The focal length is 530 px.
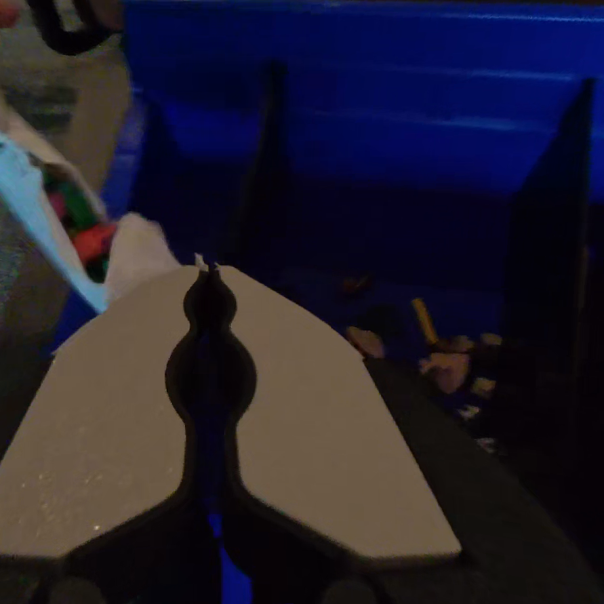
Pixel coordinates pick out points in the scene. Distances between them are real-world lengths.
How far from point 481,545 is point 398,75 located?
0.659 ft

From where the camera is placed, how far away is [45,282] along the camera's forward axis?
0.285 meters

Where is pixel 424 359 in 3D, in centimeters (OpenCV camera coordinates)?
(5.4, 2.8, 26.1)

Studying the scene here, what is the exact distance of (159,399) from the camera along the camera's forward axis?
0.270 feet

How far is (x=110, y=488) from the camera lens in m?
0.067

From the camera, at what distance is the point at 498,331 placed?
0.866ft

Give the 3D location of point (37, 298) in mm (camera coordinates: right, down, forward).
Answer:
(-154, -2, 282)

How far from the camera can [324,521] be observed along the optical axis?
0.068 meters

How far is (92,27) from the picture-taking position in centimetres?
72.5

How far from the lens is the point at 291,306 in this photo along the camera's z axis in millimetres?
109

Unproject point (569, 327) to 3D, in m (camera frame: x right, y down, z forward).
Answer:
(0.085, 0.009, 0.192)

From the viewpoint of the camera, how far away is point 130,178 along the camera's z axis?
244mm

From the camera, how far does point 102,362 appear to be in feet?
0.289
